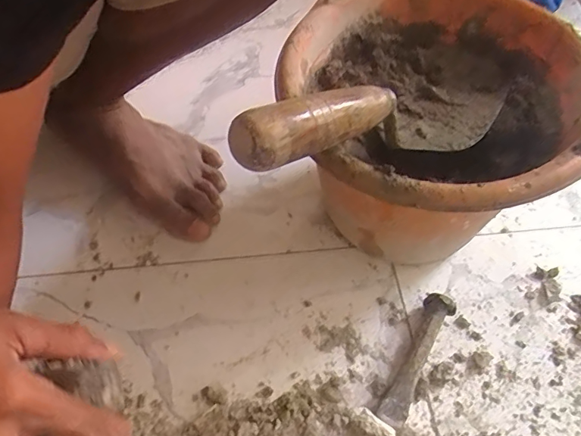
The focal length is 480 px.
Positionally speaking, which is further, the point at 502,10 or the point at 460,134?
the point at 502,10

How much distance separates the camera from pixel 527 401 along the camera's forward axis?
381 millimetres

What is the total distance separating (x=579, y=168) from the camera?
299 millimetres

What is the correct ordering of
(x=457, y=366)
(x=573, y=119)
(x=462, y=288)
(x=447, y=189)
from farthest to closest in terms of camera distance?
(x=462, y=288) → (x=457, y=366) → (x=573, y=119) → (x=447, y=189)

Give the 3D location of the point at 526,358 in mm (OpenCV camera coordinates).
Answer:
(201, 120, 399)

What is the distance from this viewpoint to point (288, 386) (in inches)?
15.23

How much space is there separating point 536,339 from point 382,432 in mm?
163

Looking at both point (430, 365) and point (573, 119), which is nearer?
point (573, 119)

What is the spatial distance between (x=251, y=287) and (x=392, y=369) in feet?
0.466

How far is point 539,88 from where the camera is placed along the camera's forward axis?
0.395 m

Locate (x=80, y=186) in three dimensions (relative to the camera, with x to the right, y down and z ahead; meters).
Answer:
(-0.206, -0.031, 0.484)

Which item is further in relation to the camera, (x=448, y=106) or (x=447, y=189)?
(x=448, y=106)

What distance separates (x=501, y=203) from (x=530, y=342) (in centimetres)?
18.9

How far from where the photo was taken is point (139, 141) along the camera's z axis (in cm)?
47.6

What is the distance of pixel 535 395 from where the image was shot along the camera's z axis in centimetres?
38.3

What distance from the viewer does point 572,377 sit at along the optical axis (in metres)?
0.391

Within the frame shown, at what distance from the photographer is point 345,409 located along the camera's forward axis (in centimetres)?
37.7

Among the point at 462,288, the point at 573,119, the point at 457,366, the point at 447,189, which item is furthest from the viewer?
the point at 462,288

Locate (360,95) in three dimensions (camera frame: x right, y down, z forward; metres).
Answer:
(0.043, -0.076, 0.298)

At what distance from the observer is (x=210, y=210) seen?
1.520 ft

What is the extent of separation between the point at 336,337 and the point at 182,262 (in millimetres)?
157

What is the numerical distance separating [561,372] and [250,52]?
497 millimetres

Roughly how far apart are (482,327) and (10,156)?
375 mm
